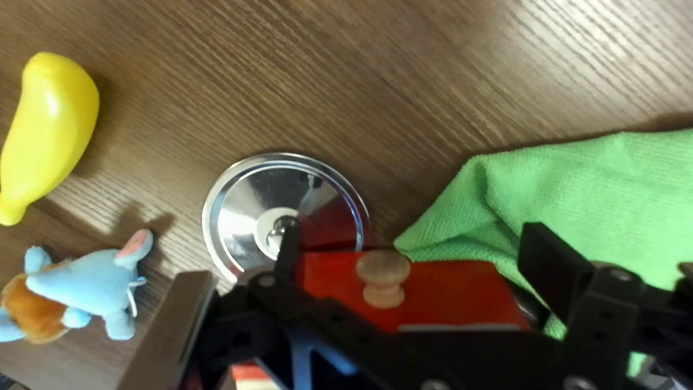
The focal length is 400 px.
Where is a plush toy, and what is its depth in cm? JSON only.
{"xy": [66, 291], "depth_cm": 21.7}
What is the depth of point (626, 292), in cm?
10.3
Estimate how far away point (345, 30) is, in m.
0.189
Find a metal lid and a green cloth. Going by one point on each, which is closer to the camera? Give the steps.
Metal lid: at (278, 187), depth ~ 22.2 cm
Green cloth: at (605, 187), depth ~ 19.6 cm
Depths: 19.6 < 22.2
Closer: green cloth
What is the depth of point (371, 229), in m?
0.229
